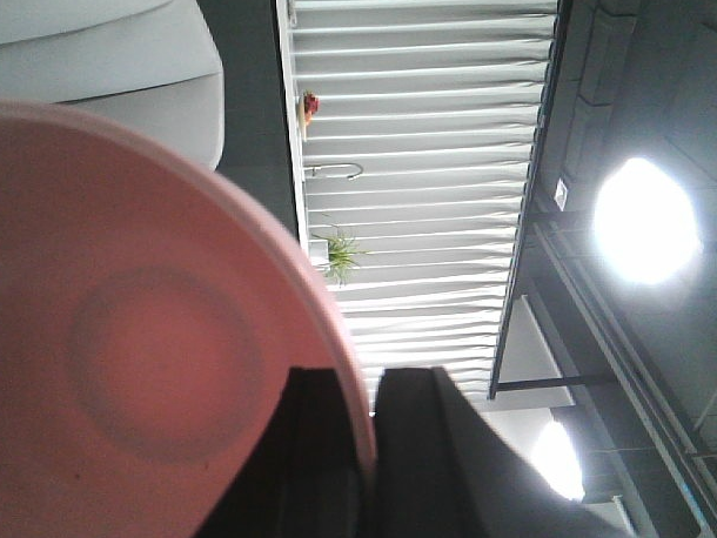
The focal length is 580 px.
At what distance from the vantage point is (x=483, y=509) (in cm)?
7.7

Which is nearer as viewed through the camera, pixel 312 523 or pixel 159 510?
pixel 312 523

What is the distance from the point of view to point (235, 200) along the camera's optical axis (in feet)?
0.357

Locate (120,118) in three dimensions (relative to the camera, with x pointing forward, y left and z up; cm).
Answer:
(99.3, 40.9, 26.0)

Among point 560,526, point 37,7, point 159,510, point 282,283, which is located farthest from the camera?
point 37,7

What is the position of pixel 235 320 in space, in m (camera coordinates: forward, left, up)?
(0.166, 0.035, -0.015)

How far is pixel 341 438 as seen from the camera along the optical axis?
0.096 m

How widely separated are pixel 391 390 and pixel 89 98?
1022 mm

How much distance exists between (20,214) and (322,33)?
379.5cm

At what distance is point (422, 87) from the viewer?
12.524 feet

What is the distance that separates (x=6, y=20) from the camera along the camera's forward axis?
80.2cm

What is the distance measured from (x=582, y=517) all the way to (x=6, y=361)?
15.3 cm

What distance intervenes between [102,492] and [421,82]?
3.885 m

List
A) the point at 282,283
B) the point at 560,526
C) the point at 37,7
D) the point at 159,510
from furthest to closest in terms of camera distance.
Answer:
the point at 37,7 > the point at 159,510 > the point at 282,283 > the point at 560,526

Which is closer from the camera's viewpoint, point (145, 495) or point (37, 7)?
point (145, 495)

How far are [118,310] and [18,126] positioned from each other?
0.203ft

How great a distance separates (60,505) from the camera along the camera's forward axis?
163 mm

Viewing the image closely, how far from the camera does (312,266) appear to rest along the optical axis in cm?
11.9

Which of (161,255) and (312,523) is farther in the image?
(161,255)

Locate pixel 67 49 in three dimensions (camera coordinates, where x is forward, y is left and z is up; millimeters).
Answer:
(888, 447, 337)

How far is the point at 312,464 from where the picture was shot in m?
0.090

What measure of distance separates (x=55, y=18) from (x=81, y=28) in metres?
0.045

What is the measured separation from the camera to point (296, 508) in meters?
0.081
